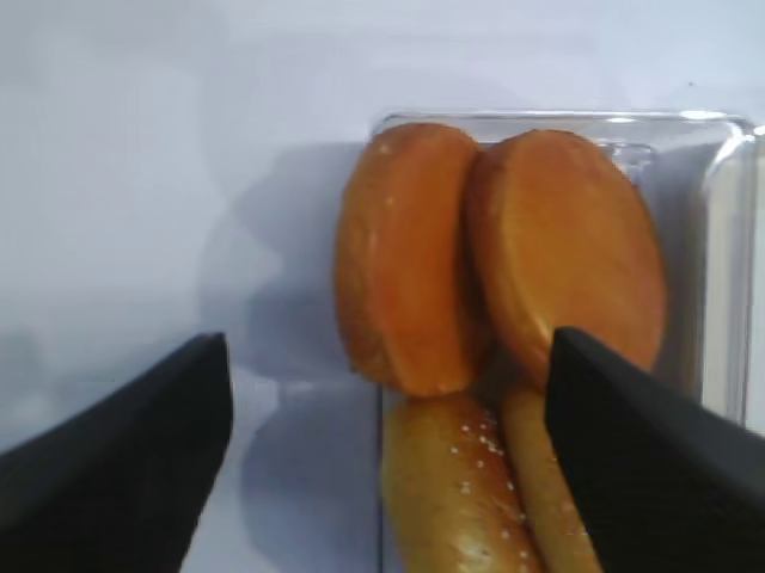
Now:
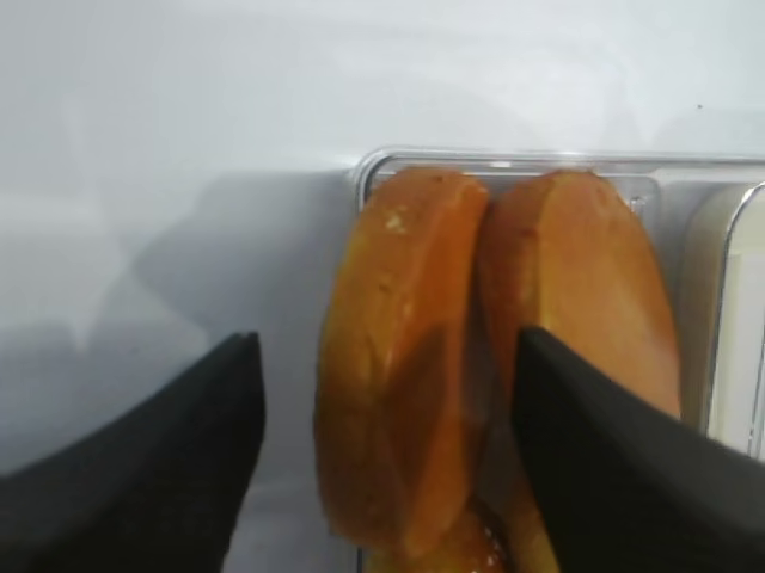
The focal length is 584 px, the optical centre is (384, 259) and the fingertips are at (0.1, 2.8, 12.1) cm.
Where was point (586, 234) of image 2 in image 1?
[557, 175]
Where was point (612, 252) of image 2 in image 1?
[590, 193]
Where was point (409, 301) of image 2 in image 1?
[390, 195]
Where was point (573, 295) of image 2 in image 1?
[538, 215]
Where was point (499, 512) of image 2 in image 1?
[494, 397]
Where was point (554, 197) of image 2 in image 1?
[525, 144]
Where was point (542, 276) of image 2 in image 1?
[506, 196]
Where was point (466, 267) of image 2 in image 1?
[455, 195]
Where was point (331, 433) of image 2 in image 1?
[340, 286]
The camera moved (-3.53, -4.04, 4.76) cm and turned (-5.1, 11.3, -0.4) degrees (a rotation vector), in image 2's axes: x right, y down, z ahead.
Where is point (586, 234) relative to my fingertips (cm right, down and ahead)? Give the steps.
Same point in image 1: (557, 175)
Lens distortion: small
Corrected for the turn = (557, 175) rotated by (5.1, -11.3, 0.4) degrees = (440, 126)
Parallax in x = 440 - 586 = -146 px
Pixels from centre = 440 - 384 = 56 px
Depth = (focal length × move right - pixels from centre × move ahead) / parallax = (584 × (-3.53) - 56 × 4.76) / (-146) = (-2061.52 - 266.56) / (-146) = -2328.08 / (-146) = 15.9 cm
Right of the camera = (x - centre x) × depth / focal length = (586 - 384) × 15.9 / 584 = 5.5 cm
Down from the camera = (y - centre y) × depth / focal length = (234 - 259) × 15.9 / 584 = -0.7 cm
Offset = (right, down, depth) - fingertips = (5.5, -0.7, 15.9) - (0.1, 2.8, 12.1) = (5.4, -3.5, 3.8) cm
Would closing now pinch that exact spot? no
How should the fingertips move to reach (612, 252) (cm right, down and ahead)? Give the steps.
Same point in image 1: (590, 193)
Lens distortion: small
Corrected for the turn = (590, 193) rotated by (5.1, -11.3, 0.4) degrees = (470, 145)
Parallax in x = 470 - 612 = -142 px
Pixels from centre = 470 - 384 = 86 px
Depth = (focal length × move right - pixels from centre × move ahead) / parallax = (584 × (-3.53) - 86 × 4.76) / (-142) = (-2061.52 - 409.36) / (-142) = -2470.88 / (-142) = 17.4 cm
Right of the camera = (x - centre x) × depth / focal length = (612 - 384) × 17.4 / 584 = 6.8 cm
Down from the camera = (y - centre y) × depth / focal length = (252 - 259) × 17.4 / 584 = -0.2 cm
Offset = (right, down, depth) - fingertips = (6.8, -0.2, 17.4) - (0.1, 2.8, 12.1) = (6.7, -3.0, 5.3) cm
Would closing now pinch that exact spot? no
